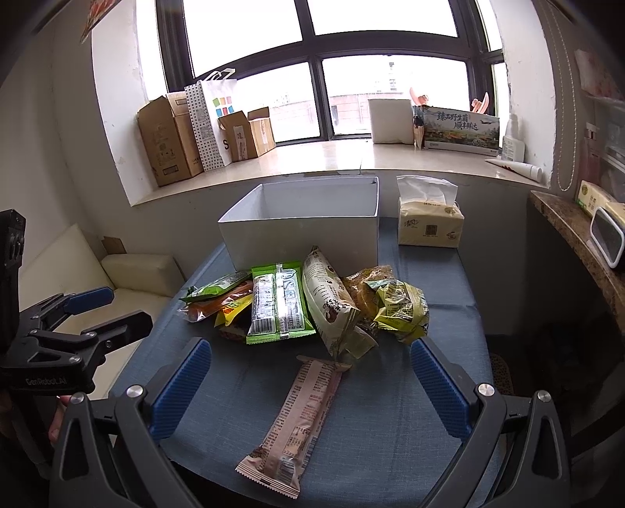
the blue-grey cloth-covered table at pixel (x=390, y=421) range from camera - 9 in
the yellow tissue pack at pixel (x=429, y=229) observed depth - 17 in
camera-to-open white box at pixel (x=300, y=234) distance - 15 in
the long pink wrapped bar at pixel (x=296, y=414) z-depth - 9 in
the surface at (x=471, y=354) z distance from camera - 10 in
distance camera to the surface at (x=265, y=195) - 23 in
lens-to-surface at (x=250, y=277) distance - 18 in
the surface at (x=260, y=307) depth value - 12 in
